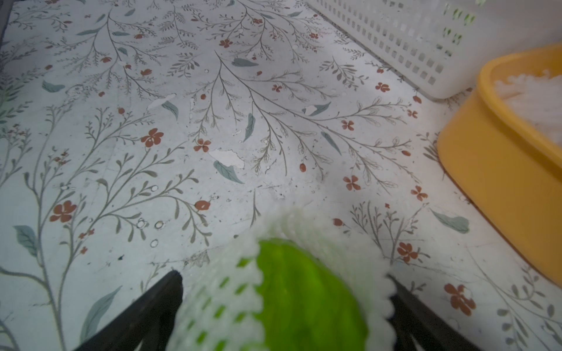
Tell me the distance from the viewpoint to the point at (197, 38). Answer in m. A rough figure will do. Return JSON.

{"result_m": 0.27}

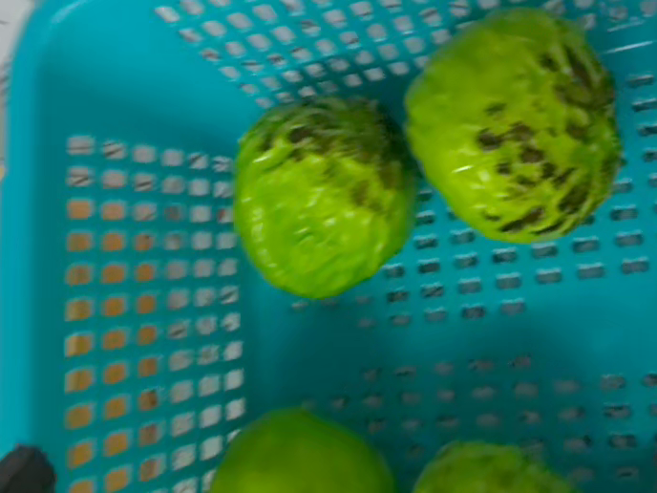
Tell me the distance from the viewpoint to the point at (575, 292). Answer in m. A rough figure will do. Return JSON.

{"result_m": 0.24}

